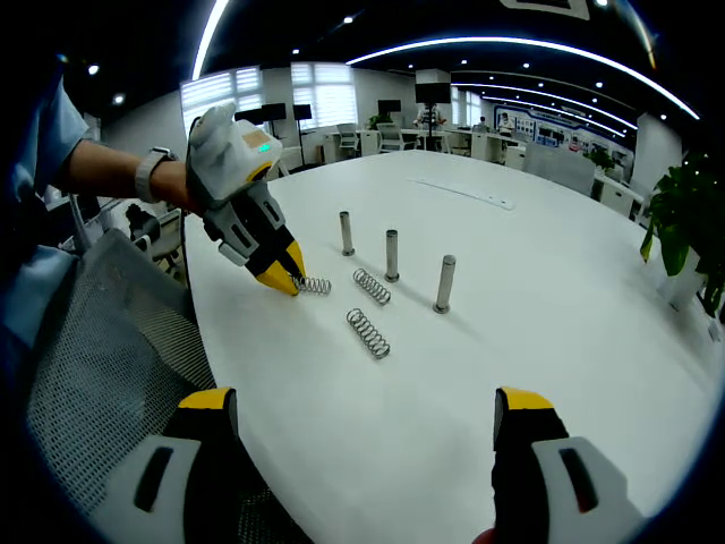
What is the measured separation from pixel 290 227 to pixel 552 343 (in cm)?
43.4

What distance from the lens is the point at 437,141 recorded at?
3.437 m

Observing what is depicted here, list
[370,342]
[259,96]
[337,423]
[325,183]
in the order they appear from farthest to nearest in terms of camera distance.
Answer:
[259,96], [325,183], [370,342], [337,423]

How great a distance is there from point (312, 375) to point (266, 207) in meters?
0.178

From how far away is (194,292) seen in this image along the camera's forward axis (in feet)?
0.922

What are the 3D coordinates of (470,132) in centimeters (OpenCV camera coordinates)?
(227.9, -328.2, 418.9)

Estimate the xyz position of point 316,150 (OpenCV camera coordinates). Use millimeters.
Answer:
(-1059, -2726, 4396)

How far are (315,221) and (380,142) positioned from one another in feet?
11.750

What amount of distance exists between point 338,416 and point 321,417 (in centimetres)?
1.3

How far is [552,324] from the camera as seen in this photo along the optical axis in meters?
0.198

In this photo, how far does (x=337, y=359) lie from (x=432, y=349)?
0.082 metres

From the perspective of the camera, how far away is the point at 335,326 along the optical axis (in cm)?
22.5

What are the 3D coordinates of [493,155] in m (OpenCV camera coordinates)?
(2.755, -2.733, 4.199)

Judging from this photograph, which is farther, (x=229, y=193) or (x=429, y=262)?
(x=429, y=262)

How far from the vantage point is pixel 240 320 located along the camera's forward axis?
23.7 cm

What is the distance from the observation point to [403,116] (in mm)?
5024

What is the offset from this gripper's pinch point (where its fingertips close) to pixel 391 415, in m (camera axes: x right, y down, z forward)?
(0.013, 0.035, 0.028)

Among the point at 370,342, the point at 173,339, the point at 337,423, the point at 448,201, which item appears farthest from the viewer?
the point at 448,201

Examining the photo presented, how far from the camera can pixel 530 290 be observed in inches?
9.56

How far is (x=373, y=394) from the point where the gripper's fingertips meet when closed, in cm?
4.9

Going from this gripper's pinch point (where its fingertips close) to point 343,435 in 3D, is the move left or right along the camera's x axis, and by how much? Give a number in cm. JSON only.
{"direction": "left", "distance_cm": 2.1}

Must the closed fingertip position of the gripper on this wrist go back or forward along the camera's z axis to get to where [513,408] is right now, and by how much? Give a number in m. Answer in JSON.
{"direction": "back", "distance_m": 0.050}

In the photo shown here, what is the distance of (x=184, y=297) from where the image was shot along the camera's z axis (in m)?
0.287

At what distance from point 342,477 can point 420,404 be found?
7.9 cm

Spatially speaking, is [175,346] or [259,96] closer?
[175,346]

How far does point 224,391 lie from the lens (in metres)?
0.088

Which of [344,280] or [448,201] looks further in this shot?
[448,201]
